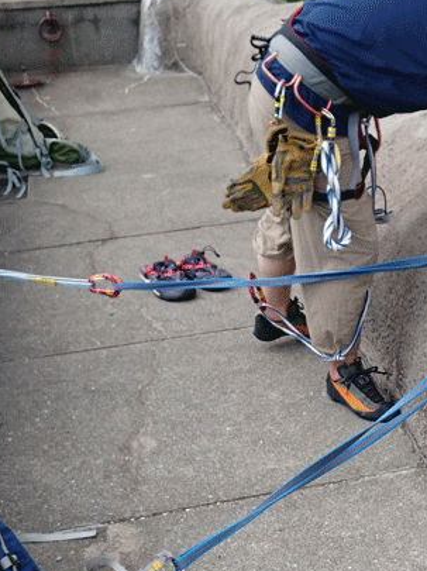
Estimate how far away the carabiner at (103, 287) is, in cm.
328.7
